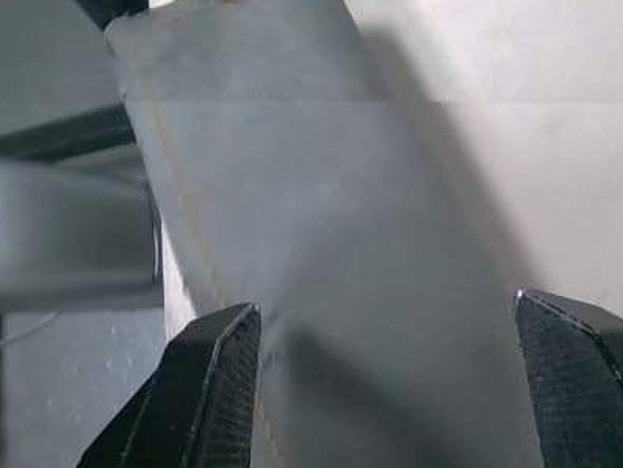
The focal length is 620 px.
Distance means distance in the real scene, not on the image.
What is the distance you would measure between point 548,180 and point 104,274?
0.959ft

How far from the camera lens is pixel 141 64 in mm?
146

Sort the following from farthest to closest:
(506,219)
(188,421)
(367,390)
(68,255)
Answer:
(68,255) → (506,219) → (367,390) → (188,421)

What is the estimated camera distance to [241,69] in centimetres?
14.3

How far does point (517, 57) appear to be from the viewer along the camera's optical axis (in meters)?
0.152

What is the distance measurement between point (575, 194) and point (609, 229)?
0.035 feet

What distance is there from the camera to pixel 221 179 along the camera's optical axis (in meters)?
0.136

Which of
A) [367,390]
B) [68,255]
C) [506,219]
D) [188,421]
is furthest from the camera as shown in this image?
[68,255]

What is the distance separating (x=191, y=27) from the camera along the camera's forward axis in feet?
0.488

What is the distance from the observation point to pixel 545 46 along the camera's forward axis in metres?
0.151

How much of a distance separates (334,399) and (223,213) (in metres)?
0.048

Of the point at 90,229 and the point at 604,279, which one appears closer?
the point at 604,279

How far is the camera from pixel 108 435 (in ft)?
0.216

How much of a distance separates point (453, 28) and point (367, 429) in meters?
0.106

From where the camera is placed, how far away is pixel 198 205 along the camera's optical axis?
0.134 m

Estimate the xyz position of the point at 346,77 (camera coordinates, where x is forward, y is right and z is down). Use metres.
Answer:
(0.141, 0.008, -0.035)

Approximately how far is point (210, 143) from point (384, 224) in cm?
4.3

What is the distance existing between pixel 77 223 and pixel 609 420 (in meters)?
0.330

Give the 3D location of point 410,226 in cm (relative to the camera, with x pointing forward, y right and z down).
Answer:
(12.6, 2.0, -0.1)

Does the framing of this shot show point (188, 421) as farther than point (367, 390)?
No

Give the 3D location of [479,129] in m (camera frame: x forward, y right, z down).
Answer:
(0.148, 0.040, -0.025)

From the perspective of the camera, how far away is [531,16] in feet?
0.508

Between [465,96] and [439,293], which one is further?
[465,96]
